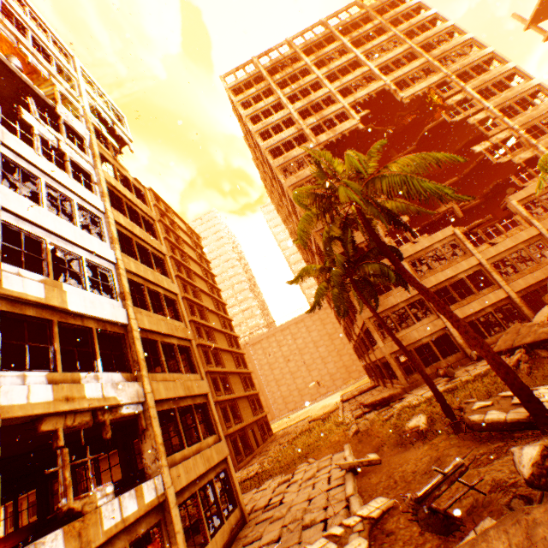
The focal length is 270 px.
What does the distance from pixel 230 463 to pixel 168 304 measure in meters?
9.11

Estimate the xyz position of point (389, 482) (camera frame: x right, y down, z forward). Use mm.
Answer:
(3977, 7199, 9461)

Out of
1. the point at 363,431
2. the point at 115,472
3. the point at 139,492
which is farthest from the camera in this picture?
the point at 115,472

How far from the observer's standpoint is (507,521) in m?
3.76

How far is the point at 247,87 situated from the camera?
36188 millimetres

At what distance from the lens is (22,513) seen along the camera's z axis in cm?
2798

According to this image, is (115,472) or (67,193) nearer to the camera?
(67,193)

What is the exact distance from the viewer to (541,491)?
435 centimetres

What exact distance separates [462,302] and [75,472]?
26.8m

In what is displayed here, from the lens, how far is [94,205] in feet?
41.6

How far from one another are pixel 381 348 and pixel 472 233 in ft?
46.6

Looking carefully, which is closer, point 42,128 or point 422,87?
point 42,128

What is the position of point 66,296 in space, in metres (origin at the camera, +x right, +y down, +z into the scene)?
(-6.52, 0.71, 8.60)

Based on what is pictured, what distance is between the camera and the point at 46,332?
31.2 ft

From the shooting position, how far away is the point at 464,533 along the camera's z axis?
18.2 ft

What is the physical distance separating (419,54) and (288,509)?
41.4m

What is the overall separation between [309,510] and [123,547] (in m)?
6.31

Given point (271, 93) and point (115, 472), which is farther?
point (271, 93)

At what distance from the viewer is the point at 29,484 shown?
48.3 ft

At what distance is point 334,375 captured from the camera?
6219 centimetres

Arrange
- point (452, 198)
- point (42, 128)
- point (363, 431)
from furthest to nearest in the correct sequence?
point (363, 431)
point (42, 128)
point (452, 198)

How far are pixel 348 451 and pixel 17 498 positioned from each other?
17.9m

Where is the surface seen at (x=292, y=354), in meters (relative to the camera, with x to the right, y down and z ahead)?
(4.42, 19.23, 65.81)
